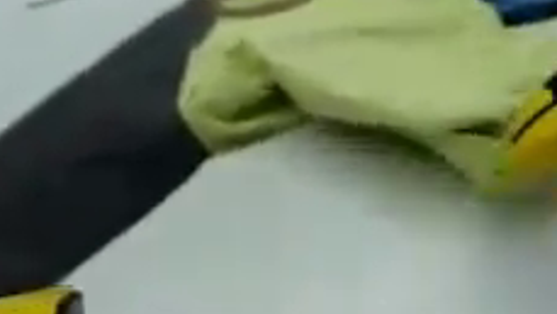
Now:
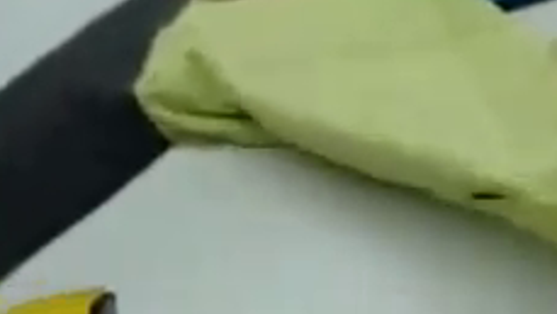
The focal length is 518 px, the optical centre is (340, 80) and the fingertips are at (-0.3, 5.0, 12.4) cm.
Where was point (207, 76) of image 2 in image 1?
[241, 90]
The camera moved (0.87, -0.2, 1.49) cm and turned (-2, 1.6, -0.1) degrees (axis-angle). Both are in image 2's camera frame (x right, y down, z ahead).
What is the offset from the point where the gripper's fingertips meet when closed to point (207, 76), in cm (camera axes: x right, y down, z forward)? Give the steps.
In image 1: (241, 90)
Lens distortion: too large to triangulate
Estimated depth ≈ 30.1 cm
Right of the camera ≈ -7.9 cm
Down from the camera ≈ -0.3 cm
From the fingertips = (right, down, depth) − fingertips = (-7.9, -0.3, 30.1) − (-0.3, 5.0, 12.4) = (-7.6, -5.3, 17.7) cm
Is that point where the fingertips would close? no
